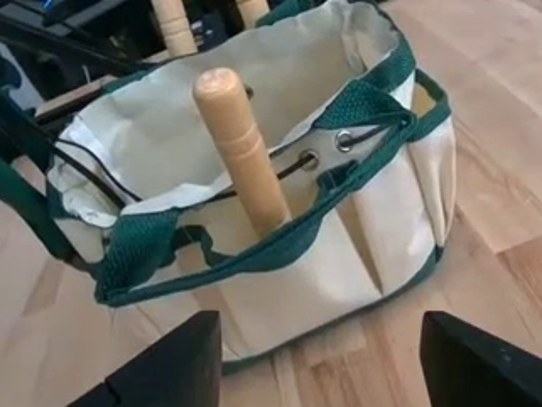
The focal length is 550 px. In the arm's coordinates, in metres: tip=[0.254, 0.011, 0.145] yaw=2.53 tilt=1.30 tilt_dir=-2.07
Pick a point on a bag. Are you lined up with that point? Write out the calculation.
Bag: pixel (139, 217)
Going straight down, the gripper lands: below the picture
Offset right in the picture ≈ -0.085 m
Offset up in the picture ≈ 0.114 m
Picture right, in the arm's axes = (cos(yaw), sin(yaw)) = (cos(2.53), sin(2.53)) = (-0.819, 0.574)
Picture up, in the arm's axes = (-sin(yaw), cos(yaw)) = (-0.574, -0.819)
Move = offset right * picture right + offset up * picture up = -0.085 * (-0.819, 0.574) + 0.114 * (-0.574, -0.819) = (0.004, -0.142) m
Target = tip + move = (0.254, 0.011) + (0.004, -0.142) = (0.258, -0.131) m
Distance to move = sqrt(0.004^2 + (-0.142)^2) = 0.142 m
Lined up (within 0.02 m)? 0.142 >= 0.02, so no
